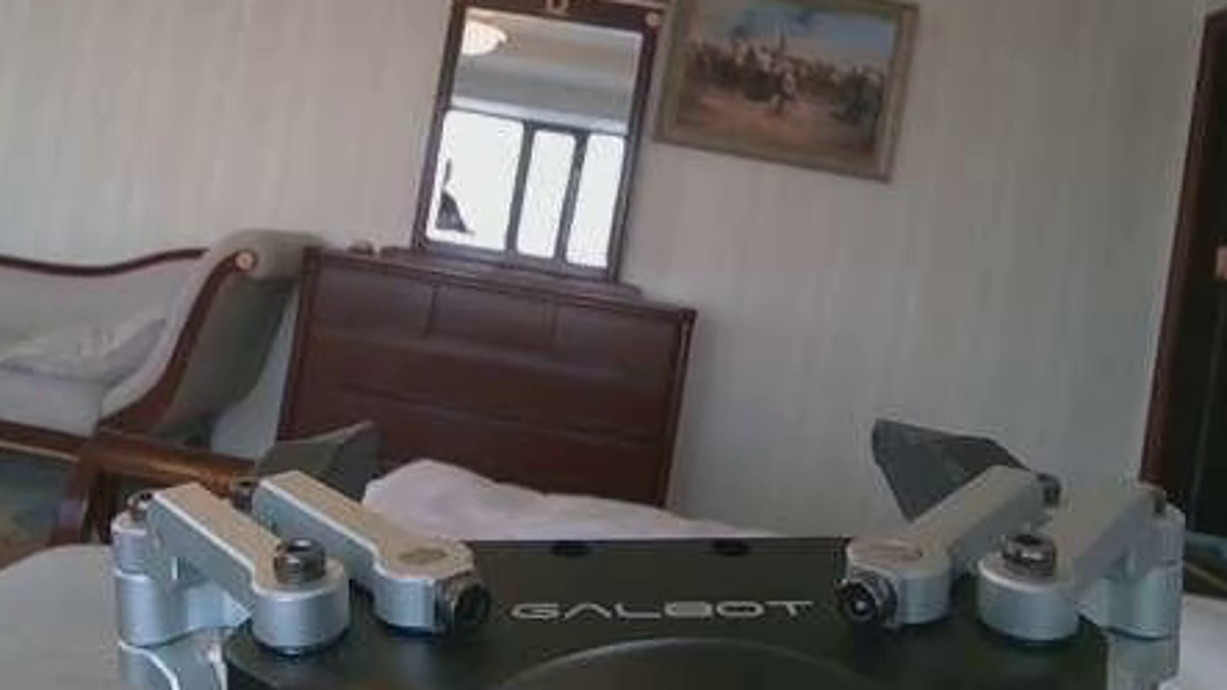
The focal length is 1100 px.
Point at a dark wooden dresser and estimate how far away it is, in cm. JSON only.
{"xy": [513, 375], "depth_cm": 319.7}
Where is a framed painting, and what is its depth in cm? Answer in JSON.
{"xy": [782, 70], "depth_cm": 369.8}
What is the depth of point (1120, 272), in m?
3.62
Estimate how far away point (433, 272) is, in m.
3.22
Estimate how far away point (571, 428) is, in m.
3.19
